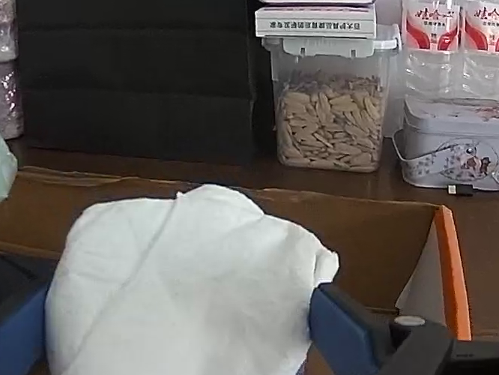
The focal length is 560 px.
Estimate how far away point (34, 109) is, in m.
0.60
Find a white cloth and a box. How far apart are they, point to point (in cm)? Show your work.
White cloth: at (174, 314), depth ≈ 13.0 cm
Box: at (449, 142), depth ≈ 43.5 cm
Offset across the image ≈ 23.5 cm
Depth offset = 43.5 - 13.0 = 30.5 cm
Straight-line distance = √(offset across the image² + depth offset²) = √(23.5² + 30.5²) = 38.5 cm
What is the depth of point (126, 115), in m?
0.56
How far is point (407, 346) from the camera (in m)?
0.08
